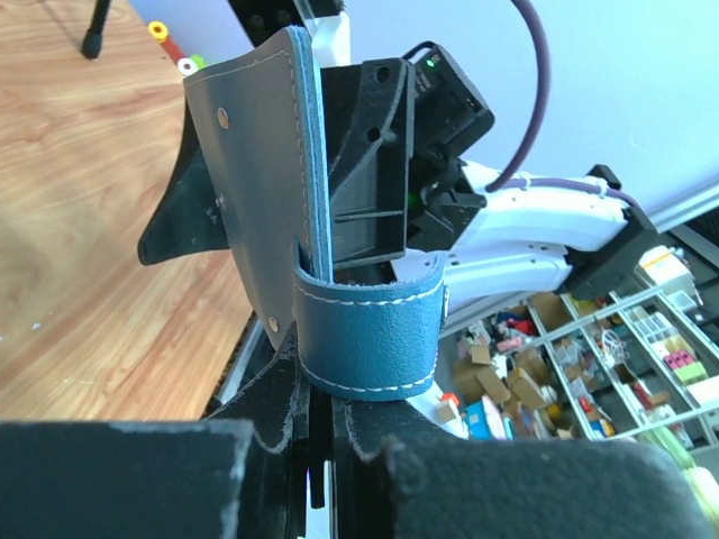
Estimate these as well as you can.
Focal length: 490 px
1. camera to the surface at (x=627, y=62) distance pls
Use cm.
68.5 cm.
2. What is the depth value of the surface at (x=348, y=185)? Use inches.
Roughly 9.3 in from the viewpoint.
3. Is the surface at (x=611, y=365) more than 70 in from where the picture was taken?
Yes
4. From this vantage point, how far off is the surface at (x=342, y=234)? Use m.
It's about 0.238 m away.
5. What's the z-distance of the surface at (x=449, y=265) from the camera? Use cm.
50.6 cm, roughly.
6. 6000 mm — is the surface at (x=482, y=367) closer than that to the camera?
Yes
